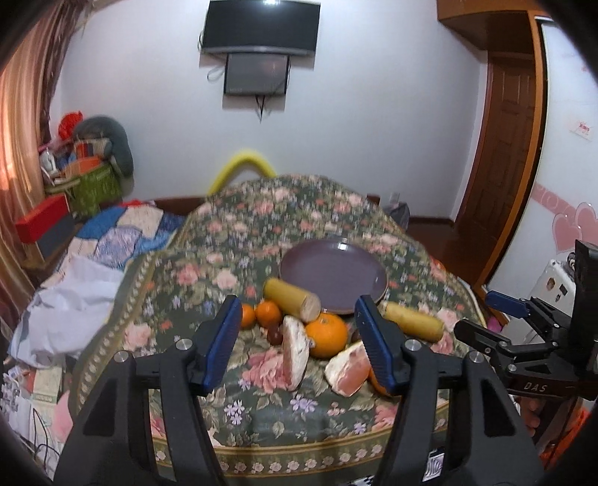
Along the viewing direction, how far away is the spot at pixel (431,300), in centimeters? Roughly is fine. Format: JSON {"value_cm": 38}
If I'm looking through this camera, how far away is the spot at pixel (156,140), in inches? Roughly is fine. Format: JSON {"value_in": 50}
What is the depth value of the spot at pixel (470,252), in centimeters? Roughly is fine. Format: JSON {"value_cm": 178}
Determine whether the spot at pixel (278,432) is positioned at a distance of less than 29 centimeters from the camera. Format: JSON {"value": true}
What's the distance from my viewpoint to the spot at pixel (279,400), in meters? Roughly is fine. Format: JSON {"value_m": 0.21}
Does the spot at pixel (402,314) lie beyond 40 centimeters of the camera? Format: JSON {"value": false}
